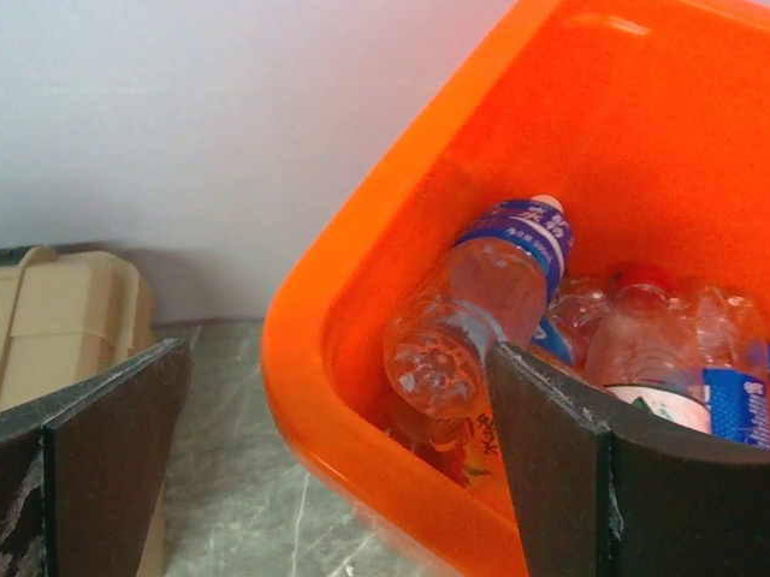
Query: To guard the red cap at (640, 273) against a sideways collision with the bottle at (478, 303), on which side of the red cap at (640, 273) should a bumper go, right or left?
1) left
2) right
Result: 1
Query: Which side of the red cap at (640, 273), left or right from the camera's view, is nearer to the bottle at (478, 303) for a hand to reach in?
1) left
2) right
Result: 1
